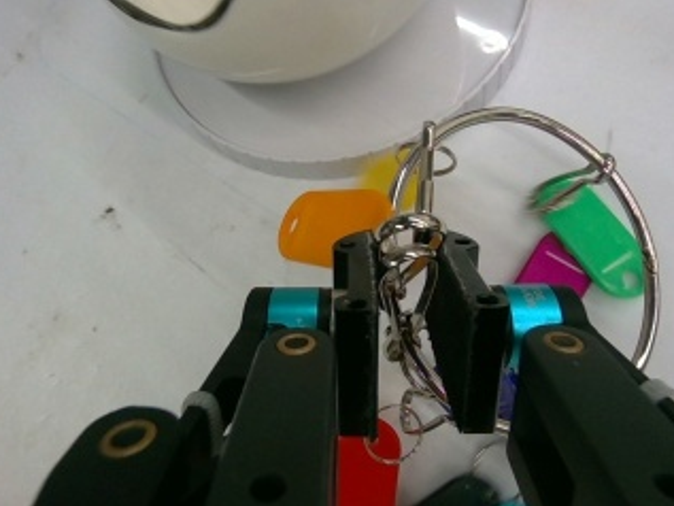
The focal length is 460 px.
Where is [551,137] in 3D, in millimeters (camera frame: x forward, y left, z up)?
(174, -83, 45)

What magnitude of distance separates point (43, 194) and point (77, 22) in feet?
0.322

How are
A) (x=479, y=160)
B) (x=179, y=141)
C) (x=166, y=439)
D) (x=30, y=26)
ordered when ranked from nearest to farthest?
(x=166, y=439) < (x=479, y=160) < (x=179, y=141) < (x=30, y=26)

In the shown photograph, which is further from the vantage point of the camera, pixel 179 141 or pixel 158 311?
pixel 179 141

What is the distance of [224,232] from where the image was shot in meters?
0.193

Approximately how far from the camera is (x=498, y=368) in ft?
0.260

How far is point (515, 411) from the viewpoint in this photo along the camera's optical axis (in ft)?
0.243

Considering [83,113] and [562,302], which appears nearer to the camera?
[562,302]

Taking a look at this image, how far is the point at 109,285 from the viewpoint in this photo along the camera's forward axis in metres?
0.198

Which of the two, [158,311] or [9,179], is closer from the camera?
[158,311]

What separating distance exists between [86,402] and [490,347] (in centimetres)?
17.1

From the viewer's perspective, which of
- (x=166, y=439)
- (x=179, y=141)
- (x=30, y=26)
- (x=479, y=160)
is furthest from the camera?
(x=30, y=26)

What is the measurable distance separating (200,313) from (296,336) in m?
0.124

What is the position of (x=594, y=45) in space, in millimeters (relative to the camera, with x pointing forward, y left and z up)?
(181, -103, 83)

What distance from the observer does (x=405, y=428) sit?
0.154 m

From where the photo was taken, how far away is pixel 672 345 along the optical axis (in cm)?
14.7

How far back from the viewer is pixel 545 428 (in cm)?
6.4

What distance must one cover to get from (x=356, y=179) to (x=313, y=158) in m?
0.019

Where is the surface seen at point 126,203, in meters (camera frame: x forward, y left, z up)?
(0.208, 0.093, 0.022)

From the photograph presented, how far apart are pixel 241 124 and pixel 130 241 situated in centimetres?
7.0

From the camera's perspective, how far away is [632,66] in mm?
175

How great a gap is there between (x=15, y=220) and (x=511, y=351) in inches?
9.04

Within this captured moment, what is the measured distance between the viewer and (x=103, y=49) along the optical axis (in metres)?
0.237
